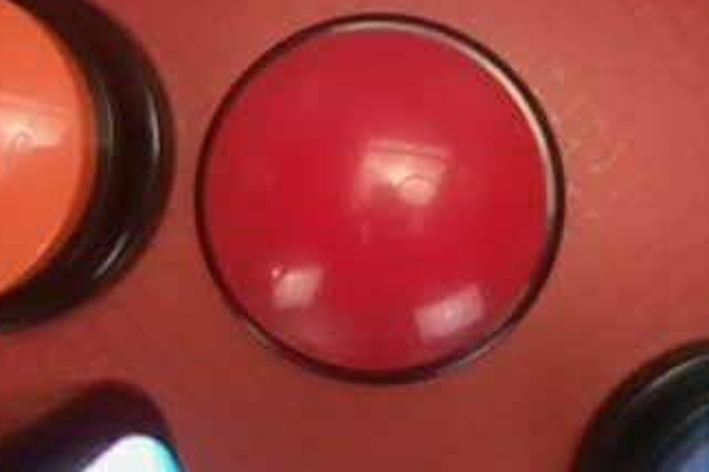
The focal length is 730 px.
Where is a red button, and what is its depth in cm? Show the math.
Location: (380, 194)
Opposite edges: (259, 64), (498, 333)
Size in pixels = sqrt((498 - 259)^2 + (333 - 64)^2) = 360 px
Actual size ≈ 7.6 cm
Depth = focal length * actual size / size in pixels = 730 * 7.6 / 360 = 15.4 cm
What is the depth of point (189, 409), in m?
0.178
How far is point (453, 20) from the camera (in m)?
0.186
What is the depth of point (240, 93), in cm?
15.2
